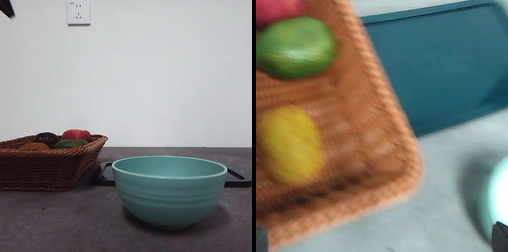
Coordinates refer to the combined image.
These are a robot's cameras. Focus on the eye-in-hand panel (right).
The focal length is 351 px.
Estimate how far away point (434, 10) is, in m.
0.471
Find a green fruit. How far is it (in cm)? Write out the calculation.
Location: (295, 47)
Edge pixels: (287, 19), (299, 78)
Apparent size = √((299 − 287)² + (78 − 19)²) = 60 px
Real size ≈ 5.5 cm
Distance from the camera = focal length × real size / apparent size = 351 × 5.5 / 60 = 32.2 cm
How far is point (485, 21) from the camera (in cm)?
49.3
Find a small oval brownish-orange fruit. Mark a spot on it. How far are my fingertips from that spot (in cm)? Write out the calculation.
Where the fingertips would meet: pixel (384, 233), depth ≈ 12.3 cm
Small oval brownish-orange fruit: pixel (289, 145), depth ≈ 29.4 cm
Forward = object depth − fingertip depth = 29.4 − 12.3 = 17.1 cm
Right of the fingertips ≈ -7.8 cm
Down from the fingertips ≈ -3.3 cm
Total distance = √(forward² + right² + down²) = √(17.1² + (-7.8)² + (-3.3)²) = 19.1 cm
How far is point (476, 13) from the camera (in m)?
0.494
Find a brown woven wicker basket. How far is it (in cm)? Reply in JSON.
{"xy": [391, 129], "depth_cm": 32.7}
